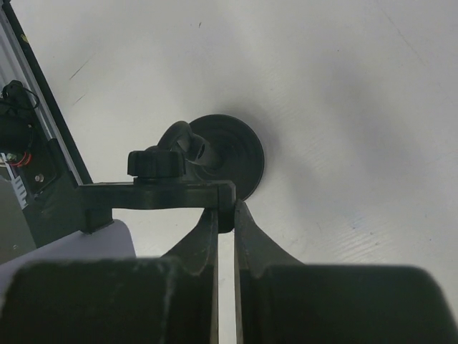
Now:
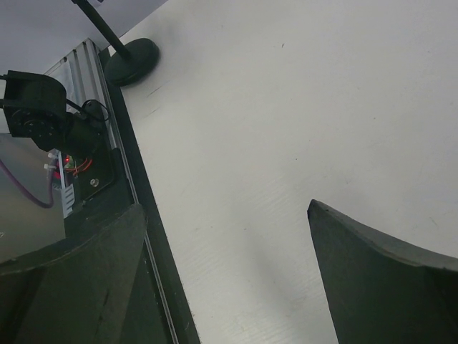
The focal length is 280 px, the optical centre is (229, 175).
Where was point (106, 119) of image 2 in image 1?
[34, 106]
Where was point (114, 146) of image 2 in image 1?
[50, 137]
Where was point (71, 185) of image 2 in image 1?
[18, 176]
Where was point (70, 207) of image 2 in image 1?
[24, 199]
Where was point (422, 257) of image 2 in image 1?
on the gripper
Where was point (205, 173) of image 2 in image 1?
hidden
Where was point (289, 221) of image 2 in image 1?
hidden
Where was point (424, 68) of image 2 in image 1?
[331, 72]
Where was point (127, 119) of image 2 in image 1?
[56, 105]
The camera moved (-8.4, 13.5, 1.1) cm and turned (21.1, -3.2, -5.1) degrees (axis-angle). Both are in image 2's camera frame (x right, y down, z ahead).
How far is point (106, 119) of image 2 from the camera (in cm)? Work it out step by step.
Same point in image 1: (34, 106)
Lens distortion: small
With the camera's turn undone = (34, 106) rotated by (-21.1, 3.2, 5.1) degrees = (64, 196)
Disparity in y = 196 - 119 = 77 px
Pixels from centre = 196 - 175 = 21 px
Depth = (focal length · move down - pixels from centre · move ahead) / disparity = (280 · 13.5 - 21 · 1.1) / 77 = (3780 - 23.1) / 77 = 3756.9 / 77 = 48.8 cm
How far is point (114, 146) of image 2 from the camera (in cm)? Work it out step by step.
Same point in image 1: (50, 137)
Lens distortion: small
With the camera's turn undone = (50, 137) rotated by (-21.1, 3.2, 5.1) degrees = (69, 226)
Disparity in y = 226 - 146 = 80 px
Pixels from centre = 226 - 175 = 51 px
Depth = (focal length · move down - pixels from centre · move ahead) / disparity = (280 · 13.5 - 51 · 1.1) / 80 = (3780 - 56.1) / 80 = 3723.9 / 80 = 46.5 cm
